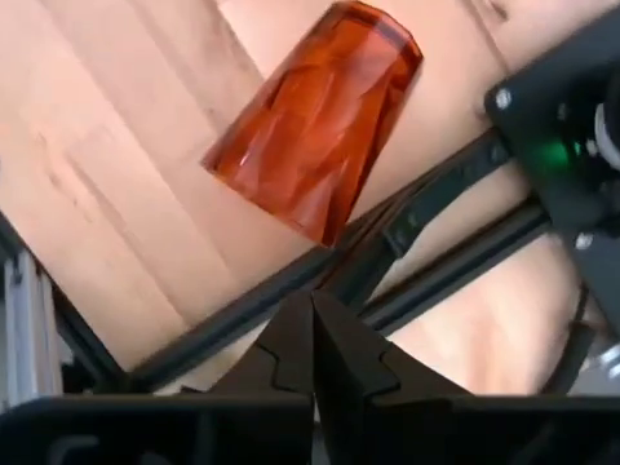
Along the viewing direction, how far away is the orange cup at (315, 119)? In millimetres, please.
It's roughly 206 millimetres from the lens.
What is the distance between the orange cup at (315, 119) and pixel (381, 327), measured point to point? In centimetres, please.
That's roughly 14.6 centimetres.
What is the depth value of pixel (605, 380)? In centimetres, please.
Roughly 31.4 centimetres.
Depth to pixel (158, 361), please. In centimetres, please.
Approximately 26.2 centimetres.
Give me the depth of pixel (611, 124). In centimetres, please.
Roughly 22.9 centimetres.
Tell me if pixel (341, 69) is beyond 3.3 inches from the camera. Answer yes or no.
Yes
